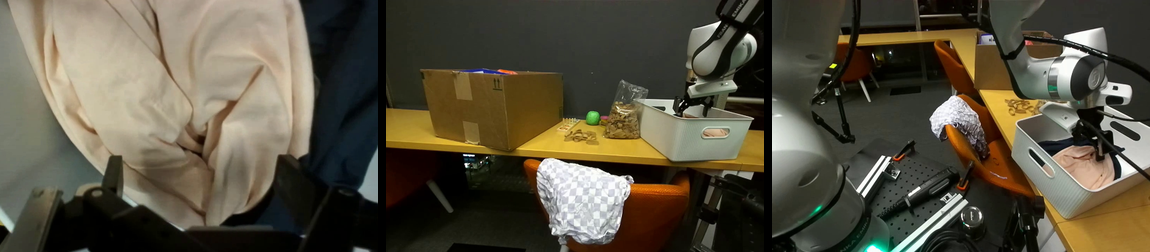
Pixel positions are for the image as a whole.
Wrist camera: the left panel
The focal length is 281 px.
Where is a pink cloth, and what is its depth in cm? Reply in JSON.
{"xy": [143, 94], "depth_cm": 17.6}
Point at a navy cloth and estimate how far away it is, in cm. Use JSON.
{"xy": [349, 112], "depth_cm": 17.8}
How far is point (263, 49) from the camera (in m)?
0.161
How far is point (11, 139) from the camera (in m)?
0.177
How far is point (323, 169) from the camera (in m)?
0.193
